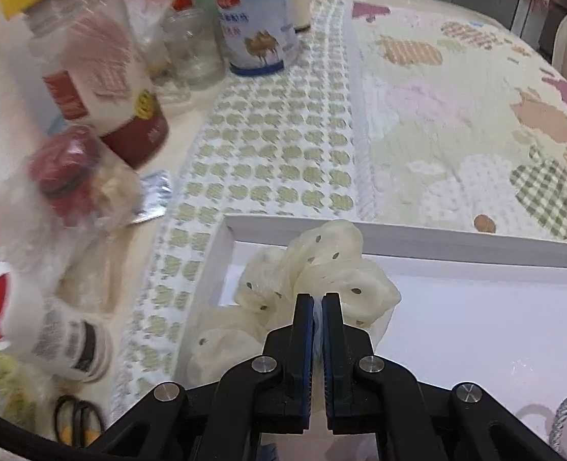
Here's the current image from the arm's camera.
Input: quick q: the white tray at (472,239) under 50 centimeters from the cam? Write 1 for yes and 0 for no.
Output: 1
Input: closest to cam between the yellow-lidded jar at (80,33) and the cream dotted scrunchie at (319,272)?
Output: the cream dotted scrunchie
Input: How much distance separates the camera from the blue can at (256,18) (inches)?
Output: 12 inches
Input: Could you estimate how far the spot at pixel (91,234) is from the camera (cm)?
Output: 23 centimeters
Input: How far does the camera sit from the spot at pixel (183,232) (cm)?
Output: 26 centimeters
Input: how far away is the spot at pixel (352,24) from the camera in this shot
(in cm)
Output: 47 centimeters
